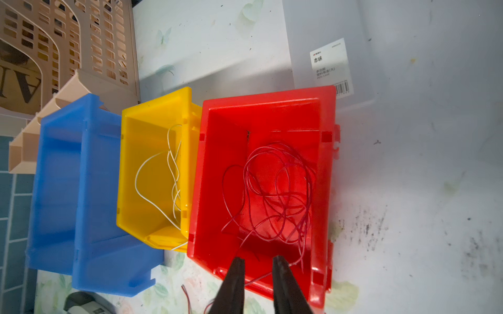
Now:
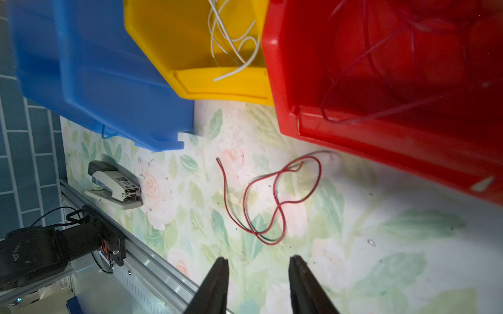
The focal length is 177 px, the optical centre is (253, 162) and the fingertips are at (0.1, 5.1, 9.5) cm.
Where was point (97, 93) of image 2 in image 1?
[94, 274]
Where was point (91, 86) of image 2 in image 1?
[91, 271]
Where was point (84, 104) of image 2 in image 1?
[86, 286]
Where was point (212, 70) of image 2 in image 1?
[171, 237]
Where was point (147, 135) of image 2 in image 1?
[125, 286]
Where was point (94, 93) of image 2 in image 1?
[92, 275]
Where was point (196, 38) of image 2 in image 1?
[157, 211]
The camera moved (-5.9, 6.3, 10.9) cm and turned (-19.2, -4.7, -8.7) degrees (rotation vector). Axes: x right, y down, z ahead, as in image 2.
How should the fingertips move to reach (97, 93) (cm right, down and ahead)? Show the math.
Same point in image 1: (94, 274)
Lens distortion: small, but non-square pixels can throw off triangulation
Depth by eye ≈ 12.7 cm
Right of the camera ≈ -11.3 cm
Down from the camera ≈ -4.7 cm
From the fingertips = (right, down, depth) - fingertips = (-11.3, -4.7, 12.7) - (0.1, 5.1, 9.5) = (-11.4, -9.8, 3.2) cm
Between the fingers? no
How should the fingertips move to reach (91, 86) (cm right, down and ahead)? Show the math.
Same point in image 1: (91, 271)
Lens distortion: small, but non-square pixels can throw off triangulation
Depth by eye ≈ 12.3 cm
Right of the camera ≈ -11.3 cm
Down from the camera ≈ -5.0 cm
From the fingertips = (right, down, depth) - fingertips = (-11.3, -5.0, 12.3) - (0.1, 5.1, 9.5) = (-11.4, -10.1, 2.8) cm
Between the fingers? no
